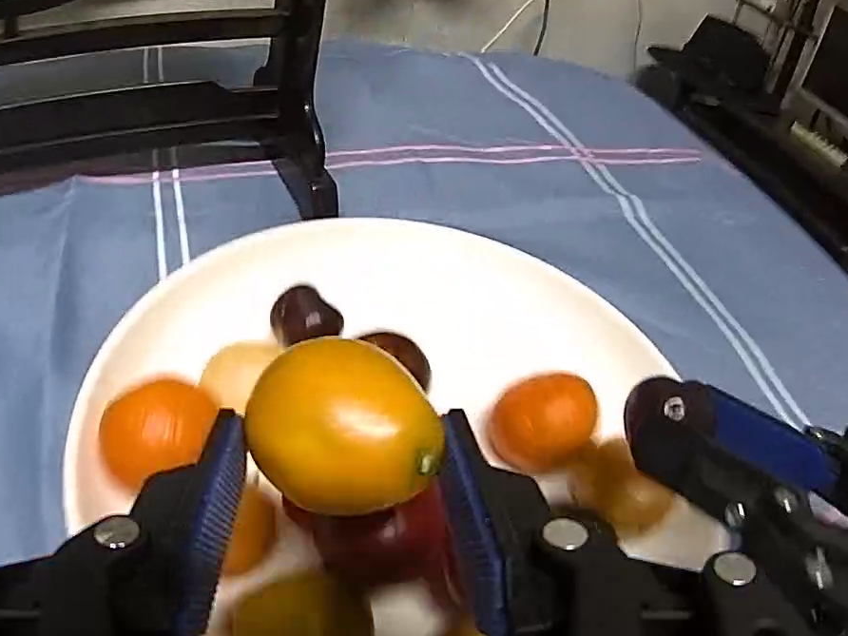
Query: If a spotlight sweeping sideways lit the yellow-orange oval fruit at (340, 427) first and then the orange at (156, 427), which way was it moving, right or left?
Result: left
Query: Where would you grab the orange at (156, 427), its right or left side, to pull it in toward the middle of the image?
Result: right
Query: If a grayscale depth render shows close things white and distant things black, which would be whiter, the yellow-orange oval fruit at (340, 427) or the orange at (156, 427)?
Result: the yellow-orange oval fruit
